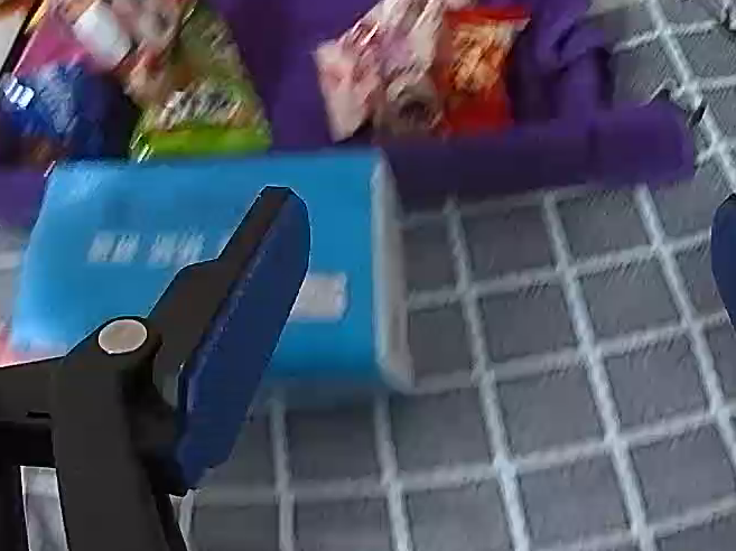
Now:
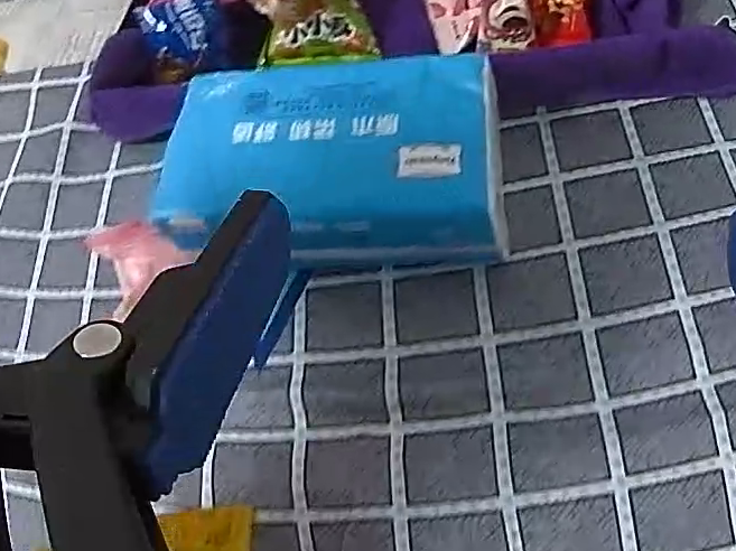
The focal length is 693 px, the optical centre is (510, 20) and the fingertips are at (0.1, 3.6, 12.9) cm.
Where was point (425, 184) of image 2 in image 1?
[302, 329]
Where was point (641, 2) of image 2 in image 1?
[567, 74]
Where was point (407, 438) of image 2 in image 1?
out of view
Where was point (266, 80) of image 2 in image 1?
[130, 177]
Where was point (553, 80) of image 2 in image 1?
[463, 170]
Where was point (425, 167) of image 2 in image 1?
[303, 307]
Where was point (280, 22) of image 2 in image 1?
[150, 100]
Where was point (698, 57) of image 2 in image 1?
[633, 143]
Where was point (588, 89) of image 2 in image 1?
[505, 180]
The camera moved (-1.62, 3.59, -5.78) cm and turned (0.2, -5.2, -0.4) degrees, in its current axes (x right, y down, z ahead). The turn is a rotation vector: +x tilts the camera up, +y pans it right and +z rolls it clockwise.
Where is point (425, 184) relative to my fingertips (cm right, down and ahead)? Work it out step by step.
Same point in image 1: (302, 329)
Lens distortion: too large to triangulate
Depth by eye: about 27.0 cm
Right of the camera = (x - centre x) * depth / focal length = (425 - 510) * 27.0 / 693 = -3.3 cm
Down from the camera = (y - centre y) * depth / focal length = (184 - 20) * 27.0 / 693 = 6.4 cm
Offset = (right, down, depth) - fingertips = (-3.3, 6.4, 27.0) - (0.1, 3.6, 12.9) = (-3.4, 2.8, 14.1) cm
Is that point where the fingertips would close? no
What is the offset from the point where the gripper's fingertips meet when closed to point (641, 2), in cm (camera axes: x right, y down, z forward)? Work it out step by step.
Same point in image 1: (567, 74)
Lens distortion: small
With the camera's turn undone = (567, 74) rotated by (-0.2, 5.2, 0.4) degrees = (631, 78)
Parallax in y = 78 - 2 = 76 px
Pixels from centre = 78 - 20 = 58 px
Depth = (focal length * move down - pixels from centre * move ahead) / parallax = (693 * 3.59 - 58 * (-5.78)) / 76 = (2487.87 - (-335.24)) / 76 = 2823.11 / 76 = 37.1 cm
Right of the camera = (x - centre x) * depth / focal length = (641 - 510) * 37.1 / 693 = 7.0 cm
Down from the camera = (y - centre y) * depth / focal length = (2 - 20) * 37.1 / 693 = -1.0 cm
Offset = (right, down, depth) - fingertips = (7.0, -1.0, 37.1) - (0.1, 3.6, 12.9) = (6.9, -4.6, 24.2) cm
Is that point where the fingertips would close? no
